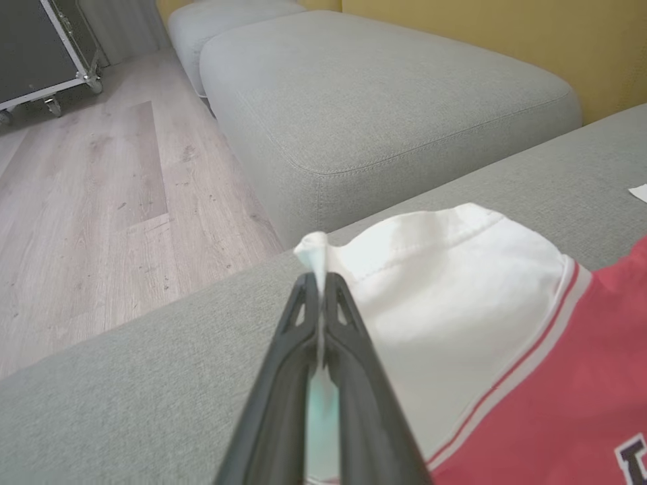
Prompt: closer one? the spot at (x=143, y=366) / the spot at (x=247, y=92)
Response: the spot at (x=143, y=366)

Prompt: closer one? the spot at (x=85, y=308) / the spot at (x=402, y=102)
Response: the spot at (x=402, y=102)

Prompt: closer one? the spot at (x=145, y=186) / the spot at (x=494, y=48)
Response: the spot at (x=494, y=48)

Prompt: I want to know how far the spot at (x=232, y=264) is from the camera. (Unit: m)
Response: 0.843 meters

Prompt: Report the point-to-point distance between the spot at (x=145, y=186) and the spot at (x=402, y=102). (Unit: m)
Response: 1.003 meters

